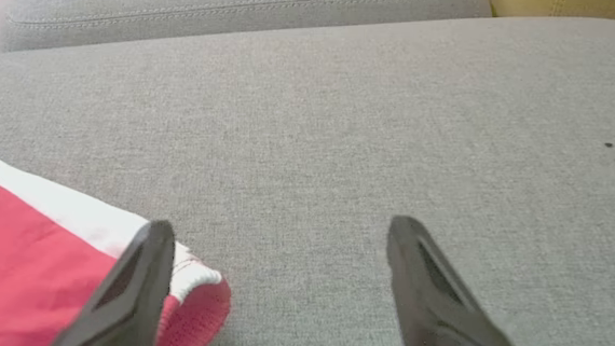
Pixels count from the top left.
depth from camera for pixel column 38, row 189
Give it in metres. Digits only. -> 0.237
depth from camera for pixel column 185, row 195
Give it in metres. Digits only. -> 0.257
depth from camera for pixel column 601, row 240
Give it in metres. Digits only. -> 0.243
